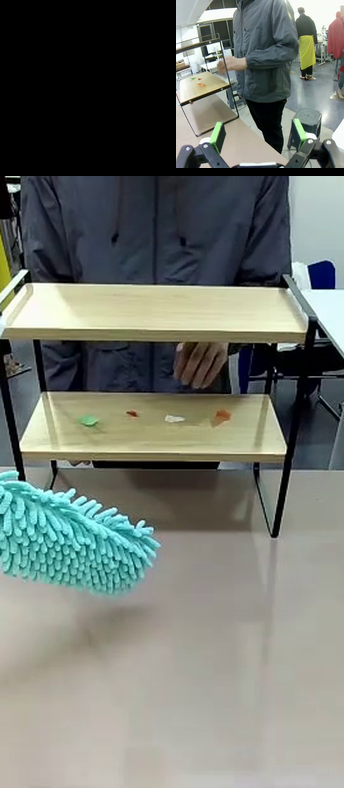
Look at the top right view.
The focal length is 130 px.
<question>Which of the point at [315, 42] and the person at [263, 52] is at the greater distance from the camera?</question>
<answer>the point at [315, 42]</answer>
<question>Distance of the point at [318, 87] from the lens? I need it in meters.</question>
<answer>about 2.54 m</answer>
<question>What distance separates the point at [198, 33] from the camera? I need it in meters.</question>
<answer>about 5.49 m</answer>
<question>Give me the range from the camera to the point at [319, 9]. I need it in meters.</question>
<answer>about 4.34 m</answer>
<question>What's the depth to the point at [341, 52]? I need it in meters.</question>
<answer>about 1.72 m</answer>
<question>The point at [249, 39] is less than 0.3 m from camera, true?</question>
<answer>no</answer>
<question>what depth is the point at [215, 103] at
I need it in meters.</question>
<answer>about 0.70 m</answer>
